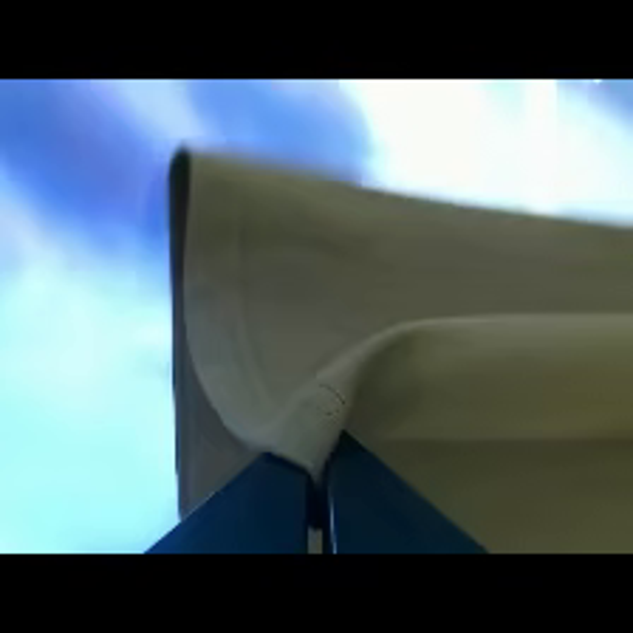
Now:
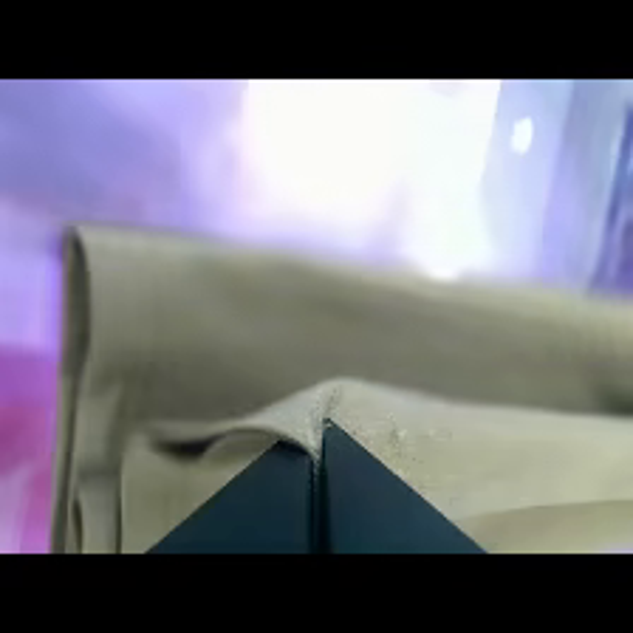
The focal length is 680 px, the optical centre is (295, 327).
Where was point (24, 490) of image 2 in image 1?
out of view
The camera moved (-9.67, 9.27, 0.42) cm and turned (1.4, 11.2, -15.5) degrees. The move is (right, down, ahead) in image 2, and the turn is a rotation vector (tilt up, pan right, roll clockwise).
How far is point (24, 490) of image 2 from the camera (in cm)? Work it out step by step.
In image 1: out of view, so can't triangulate
Depth by eye ≈ 20.7 cm
